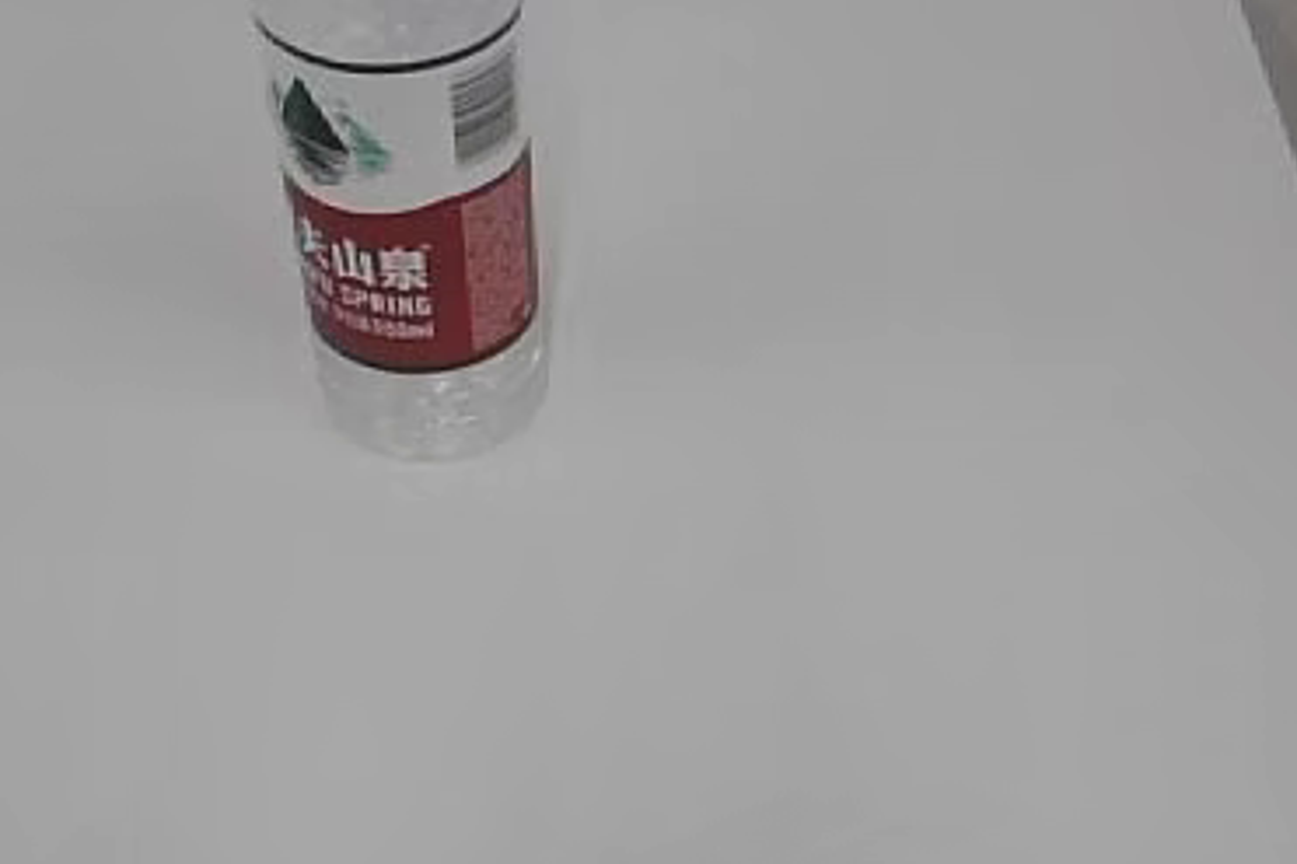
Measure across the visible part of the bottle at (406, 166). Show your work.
True span ≈ 6.2 cm
Edge pixels: (280, 176), (534, 157)
Span in pixels = √((534 - 280)² + (176 - 157)²) = 255 px
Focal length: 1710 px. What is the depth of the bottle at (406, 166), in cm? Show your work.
Depth = focal length × true span / span in pixels = 1710 × 6.2 / 255 = 41.6 cm
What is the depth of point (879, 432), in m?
0.492
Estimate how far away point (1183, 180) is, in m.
0.570
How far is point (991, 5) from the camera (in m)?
0.631
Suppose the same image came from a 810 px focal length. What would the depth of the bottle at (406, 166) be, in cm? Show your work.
Depth = focal length × true span / span in pixels = 810 × 6.2 / 255 = 19.7 cm
